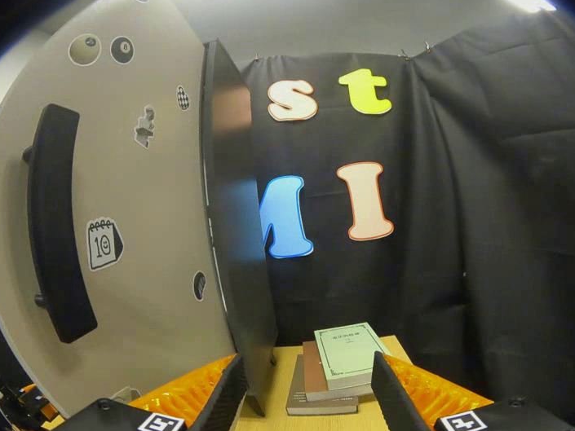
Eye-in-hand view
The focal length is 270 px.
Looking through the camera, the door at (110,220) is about 6.9 inches away.
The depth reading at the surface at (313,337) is 31.7 inches.
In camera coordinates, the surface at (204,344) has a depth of 11.8 inches.
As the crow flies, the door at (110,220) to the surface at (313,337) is 32.4 inches.
